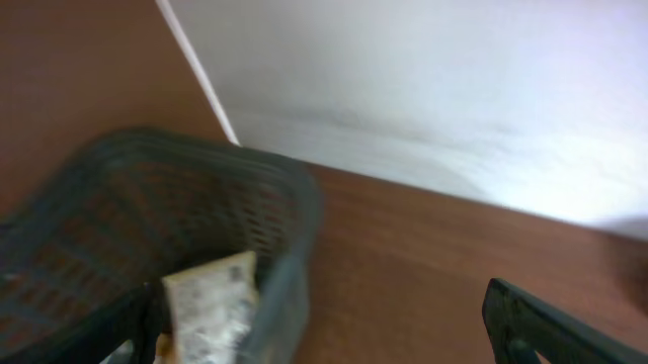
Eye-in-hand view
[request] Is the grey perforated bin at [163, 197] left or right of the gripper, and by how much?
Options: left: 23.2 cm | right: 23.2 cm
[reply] left: 23.2 cm
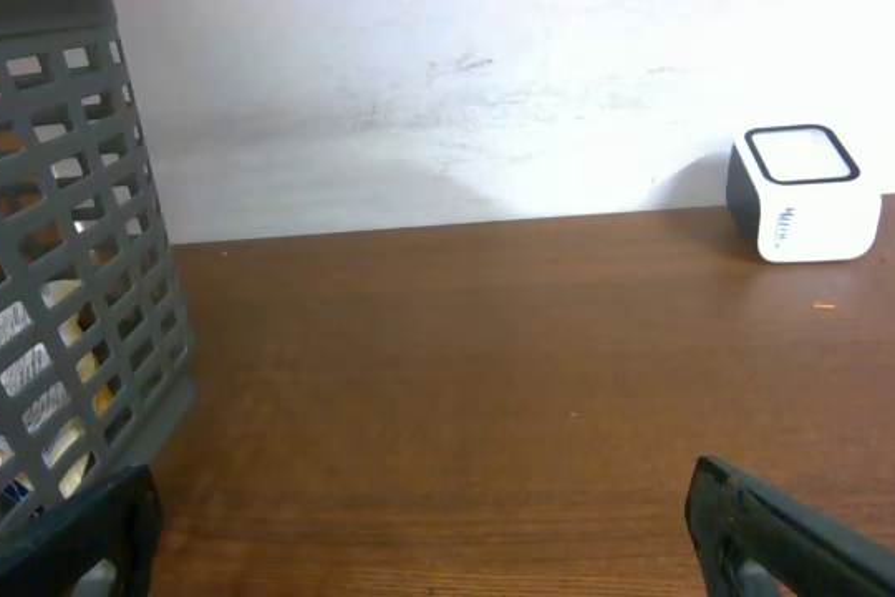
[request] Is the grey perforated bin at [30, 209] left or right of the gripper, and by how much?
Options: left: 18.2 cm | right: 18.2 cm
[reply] left: 18.2 cm
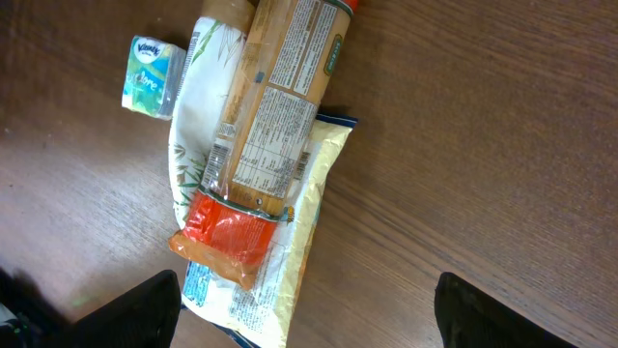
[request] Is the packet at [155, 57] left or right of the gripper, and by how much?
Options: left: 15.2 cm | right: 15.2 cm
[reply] left: 15.2 cm
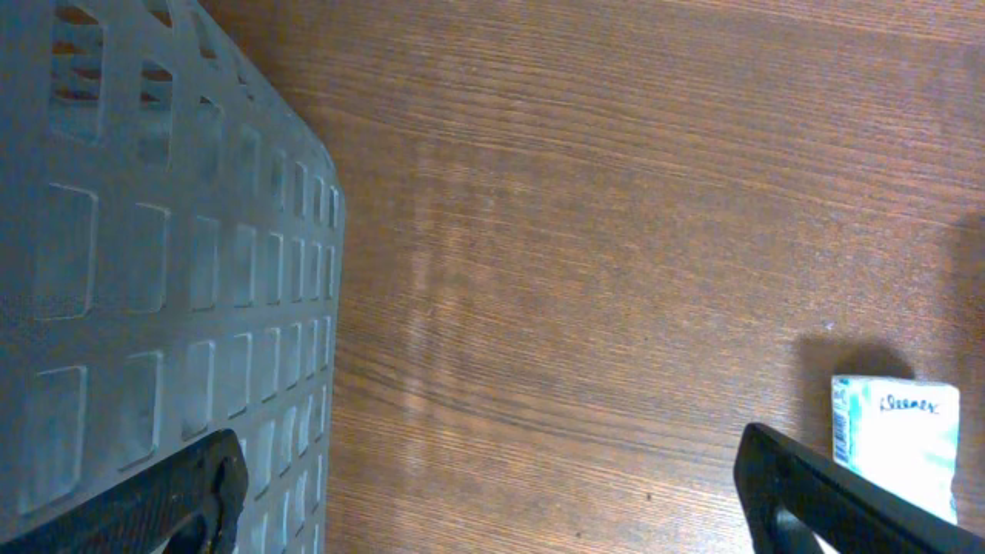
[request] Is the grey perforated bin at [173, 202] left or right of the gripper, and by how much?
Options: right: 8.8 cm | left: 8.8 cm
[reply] left: 8.8 cm
